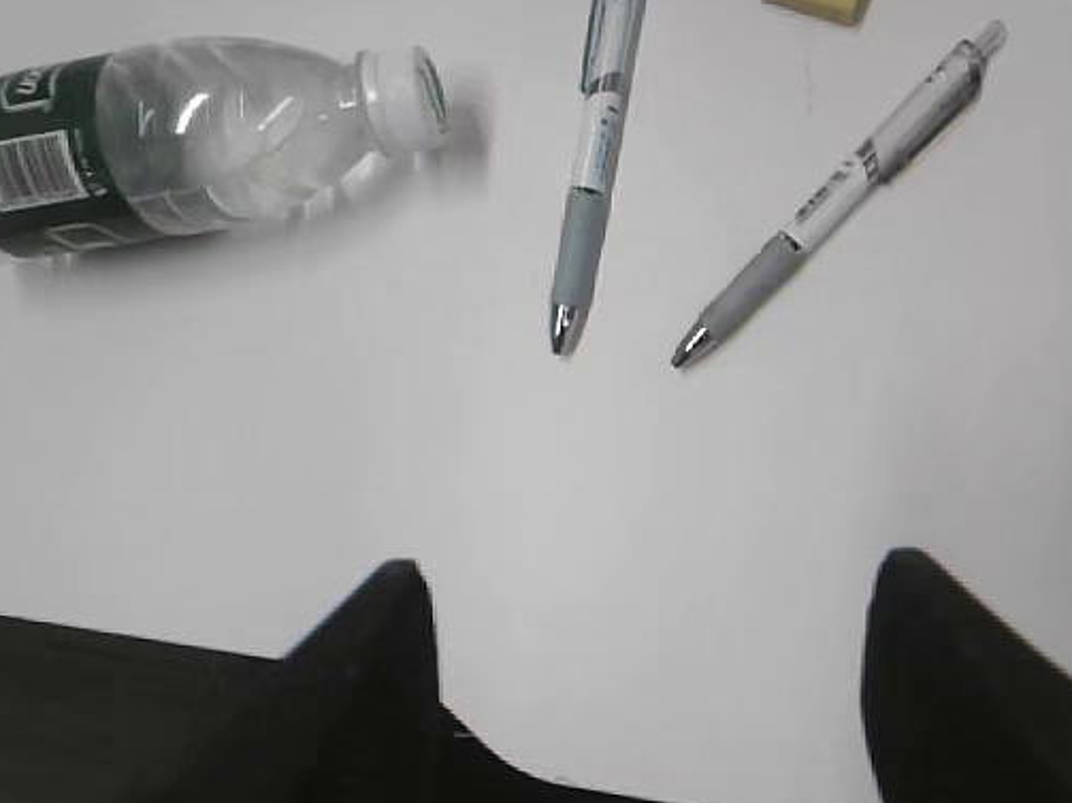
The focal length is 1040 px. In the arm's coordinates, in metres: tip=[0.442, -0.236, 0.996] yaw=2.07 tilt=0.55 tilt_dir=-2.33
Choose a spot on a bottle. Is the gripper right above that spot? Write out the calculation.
Bottle: pixel (214, 130)
Going straight down, the gripper lands at: (764, 557)
Offset right in the image ≈ -0.162 m
Offset up in the image ≈ 0.132 m
Image right, in the arm's axes = (cos(yaw), sin(yaw)) = (cos(2.07), sin(2.07)) = (-0.479, 0.878)
Image up, in the arm's axes = (-sin(yaw), cos(yaw)) = (-0.878, -0.479)
Move = offset right × image right + offset up × image up = -0.162 × (-0.479, 0.878) + 0.132 × (-0.878, -0.479) = (-0.038, -0.205) m
Goal = tip + move = (0.442, -0.236) + (-0.038, -0.205) = (0.404, -0.441) m
Length of the move = √((-0.038)² + (-0.205)²) = 0.208 m
Lined up (within 0.02 m)? 0.208 ≥ 0.02, so no
